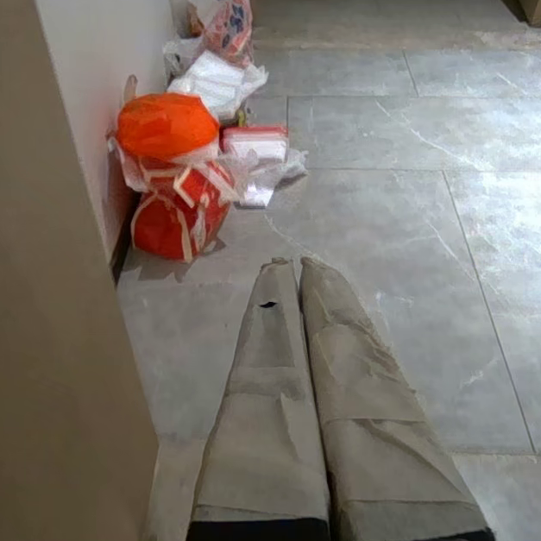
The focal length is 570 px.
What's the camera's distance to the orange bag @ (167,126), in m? It's roughly 1.058 m from the lens.
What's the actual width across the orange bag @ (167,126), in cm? About 19.9 cm, judging by the image.
